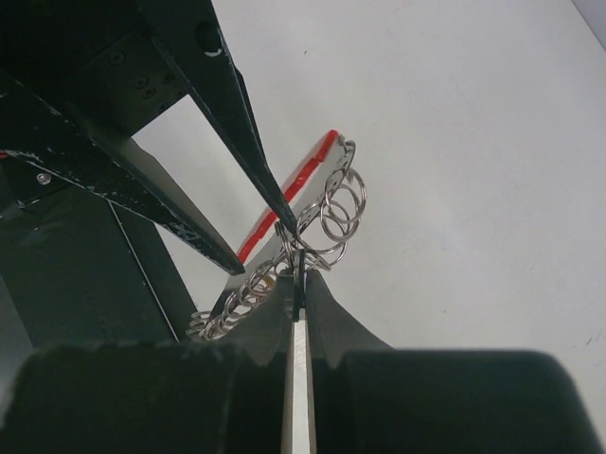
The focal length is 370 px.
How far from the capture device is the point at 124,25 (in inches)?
4.57

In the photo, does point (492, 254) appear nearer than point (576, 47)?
Yes

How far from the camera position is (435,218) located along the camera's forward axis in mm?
478

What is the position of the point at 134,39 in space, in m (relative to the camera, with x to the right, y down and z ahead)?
(-0.057, -0.065, 0.123)

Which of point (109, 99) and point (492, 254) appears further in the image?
point (492, 254)

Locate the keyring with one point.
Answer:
[333,202]

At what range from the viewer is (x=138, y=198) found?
12.8cm

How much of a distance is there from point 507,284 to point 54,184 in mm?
562

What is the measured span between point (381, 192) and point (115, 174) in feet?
1.280

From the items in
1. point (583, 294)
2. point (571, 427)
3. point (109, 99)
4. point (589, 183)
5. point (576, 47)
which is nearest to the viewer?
point (571, 427)

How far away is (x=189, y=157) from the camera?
0.450 m

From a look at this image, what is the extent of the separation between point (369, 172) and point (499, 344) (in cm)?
27.2

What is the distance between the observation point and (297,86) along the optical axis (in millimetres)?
484

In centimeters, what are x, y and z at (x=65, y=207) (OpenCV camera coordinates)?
(-27.1, -2.8, 41.6)

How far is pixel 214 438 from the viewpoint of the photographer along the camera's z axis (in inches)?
1.13

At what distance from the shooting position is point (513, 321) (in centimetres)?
46.8

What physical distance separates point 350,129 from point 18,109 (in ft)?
1.386

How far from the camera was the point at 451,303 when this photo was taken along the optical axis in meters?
0.461
